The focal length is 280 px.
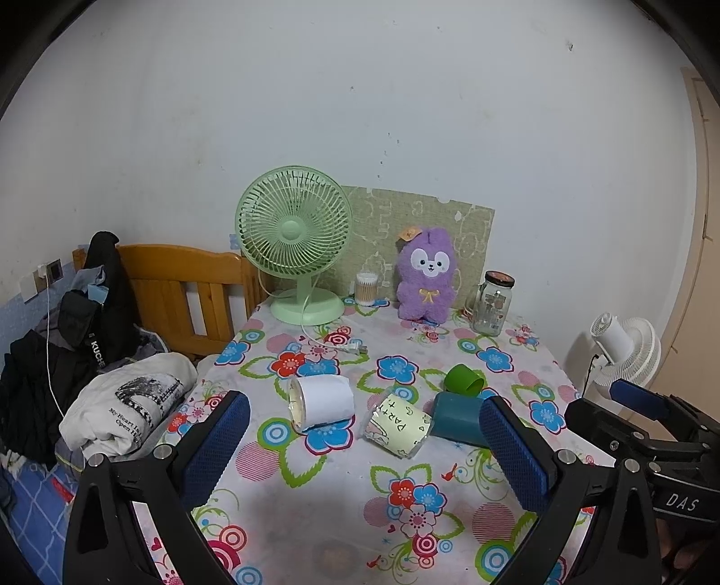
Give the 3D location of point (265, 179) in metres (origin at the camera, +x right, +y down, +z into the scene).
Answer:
(-0.167, -0.233, 0.417)

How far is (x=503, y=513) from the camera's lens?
0.233m

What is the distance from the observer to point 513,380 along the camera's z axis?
0.461m

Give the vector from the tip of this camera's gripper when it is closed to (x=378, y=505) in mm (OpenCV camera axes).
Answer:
(18, 176, 122)

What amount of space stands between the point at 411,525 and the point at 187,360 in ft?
2.175

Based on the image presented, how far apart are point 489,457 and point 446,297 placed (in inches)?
15.27

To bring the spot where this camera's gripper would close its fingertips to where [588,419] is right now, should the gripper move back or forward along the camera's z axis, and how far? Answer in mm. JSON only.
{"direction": "back", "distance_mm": 30}

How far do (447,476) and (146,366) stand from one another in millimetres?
702

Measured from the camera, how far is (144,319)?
768 mm

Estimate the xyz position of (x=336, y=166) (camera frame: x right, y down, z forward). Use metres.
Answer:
(-0.062, -0.352, 0.592)

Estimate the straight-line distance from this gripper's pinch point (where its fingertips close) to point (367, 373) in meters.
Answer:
0.338

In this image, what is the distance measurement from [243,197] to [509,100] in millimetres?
678

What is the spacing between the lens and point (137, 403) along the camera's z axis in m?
0.388

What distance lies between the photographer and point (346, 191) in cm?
62.0

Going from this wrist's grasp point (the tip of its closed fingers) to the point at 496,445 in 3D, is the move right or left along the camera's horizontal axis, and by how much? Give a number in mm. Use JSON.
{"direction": "right", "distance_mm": 52}

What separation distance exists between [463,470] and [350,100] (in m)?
0.755

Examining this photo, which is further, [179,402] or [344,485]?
[179,402]

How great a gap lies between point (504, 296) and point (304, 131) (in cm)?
60.7

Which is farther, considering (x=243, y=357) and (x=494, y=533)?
(x=243, y=357)

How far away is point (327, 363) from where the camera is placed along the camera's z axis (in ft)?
1.569

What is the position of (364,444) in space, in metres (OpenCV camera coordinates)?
(0.003, 0.169, 0.332)

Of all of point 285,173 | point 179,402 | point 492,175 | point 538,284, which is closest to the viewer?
point 285,173

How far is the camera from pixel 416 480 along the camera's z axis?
0.284 meters

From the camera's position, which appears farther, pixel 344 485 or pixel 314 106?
pixel 314 106

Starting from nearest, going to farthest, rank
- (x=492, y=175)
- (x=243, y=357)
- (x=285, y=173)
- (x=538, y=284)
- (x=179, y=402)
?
(x=285, y=173), (x=243, y=357), (x=179, y=402), (x=492, y=175), (x=538, y=284)

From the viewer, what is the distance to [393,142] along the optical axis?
22.01 inches

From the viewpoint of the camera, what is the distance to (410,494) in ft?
0.875
